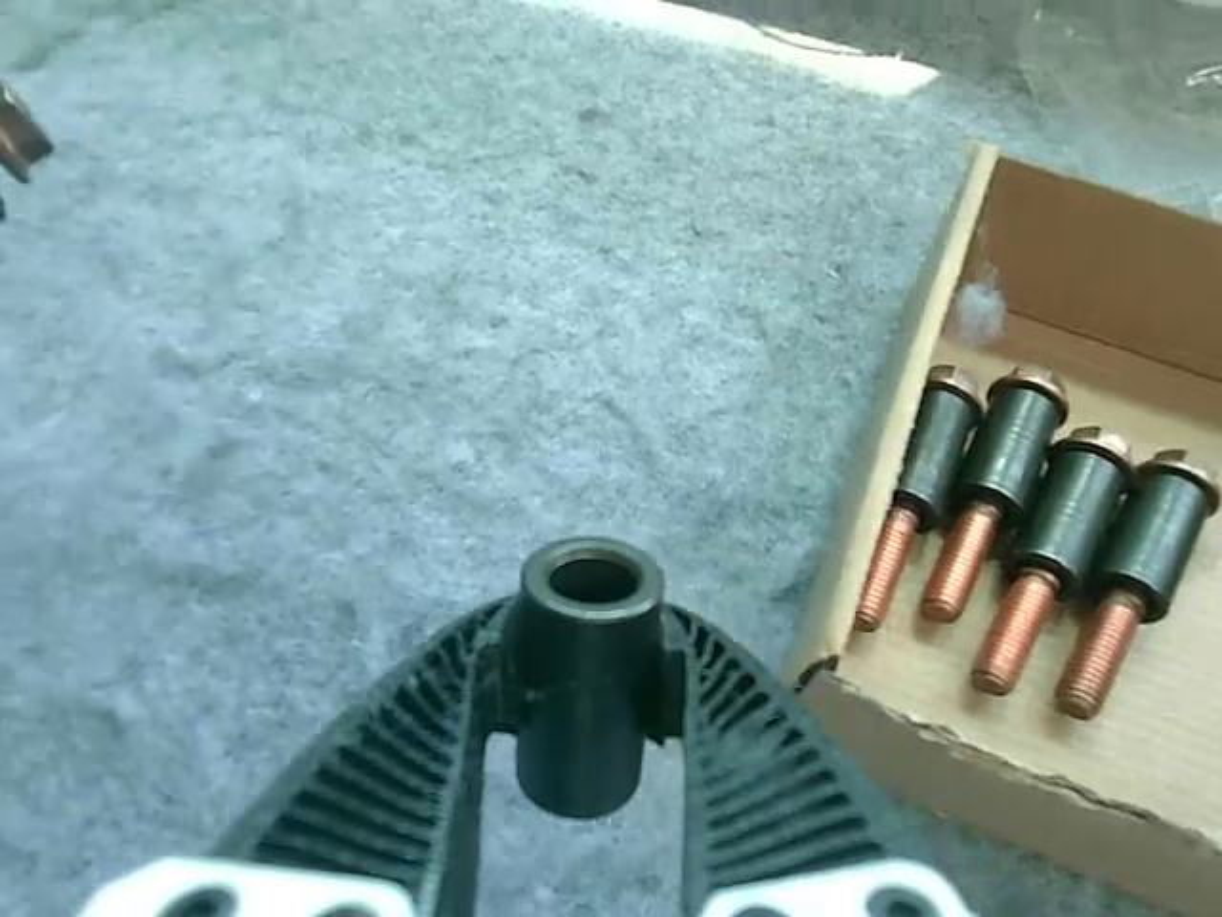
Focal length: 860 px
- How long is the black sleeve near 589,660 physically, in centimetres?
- Roughly 4 centimetres.
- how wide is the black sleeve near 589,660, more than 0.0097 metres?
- Yes.
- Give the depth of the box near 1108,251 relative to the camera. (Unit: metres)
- Roughly 0.23 metres.
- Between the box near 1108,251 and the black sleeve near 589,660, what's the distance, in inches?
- Roughly 8 inches.
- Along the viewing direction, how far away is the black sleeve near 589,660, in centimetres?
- Roughly 11 centimetres.
